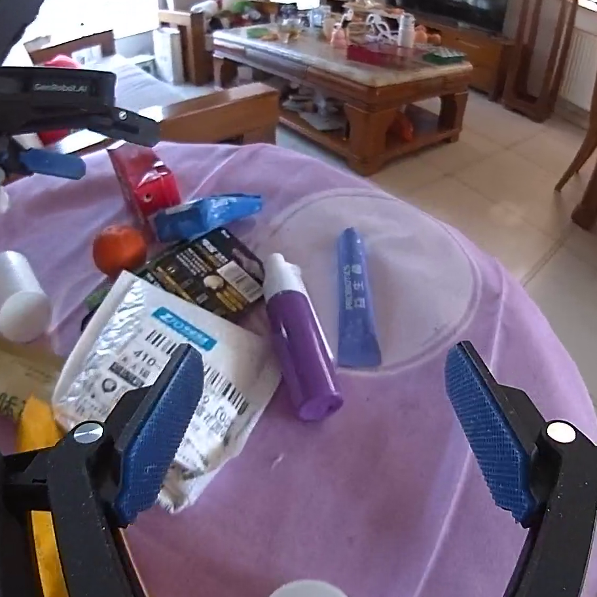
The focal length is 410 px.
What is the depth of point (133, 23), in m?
2.703
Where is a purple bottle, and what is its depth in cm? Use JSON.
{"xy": [301, 337], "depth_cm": 19.8}
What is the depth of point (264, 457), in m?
0.168
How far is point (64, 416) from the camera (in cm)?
13.4
